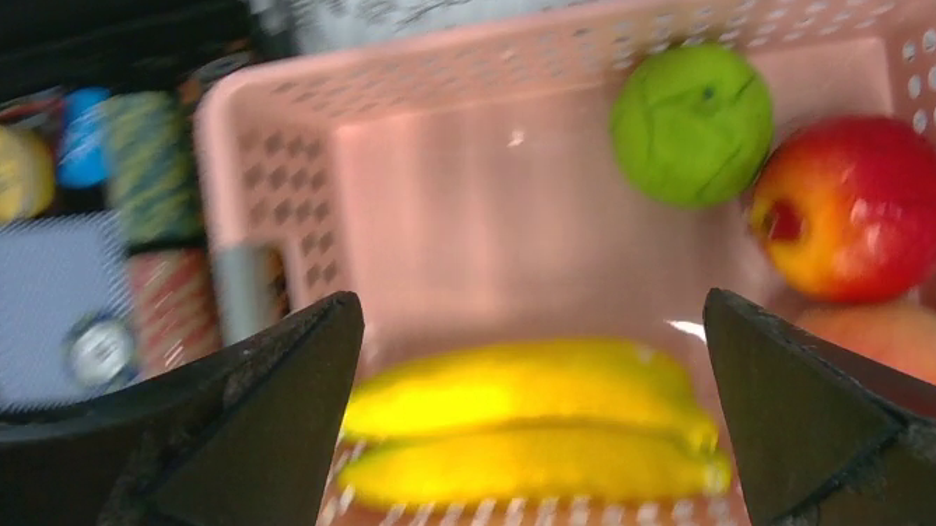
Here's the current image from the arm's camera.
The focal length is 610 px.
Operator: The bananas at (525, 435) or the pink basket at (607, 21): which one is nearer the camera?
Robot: the pink basket
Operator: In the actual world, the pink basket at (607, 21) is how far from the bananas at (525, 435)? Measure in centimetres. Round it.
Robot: around 17 cm
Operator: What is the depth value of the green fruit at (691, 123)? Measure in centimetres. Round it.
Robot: around 23 cm
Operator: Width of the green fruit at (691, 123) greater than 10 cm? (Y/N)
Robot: N
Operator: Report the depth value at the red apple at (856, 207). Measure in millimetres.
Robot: around 210 mm
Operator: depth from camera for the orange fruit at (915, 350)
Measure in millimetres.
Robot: around 213 mm
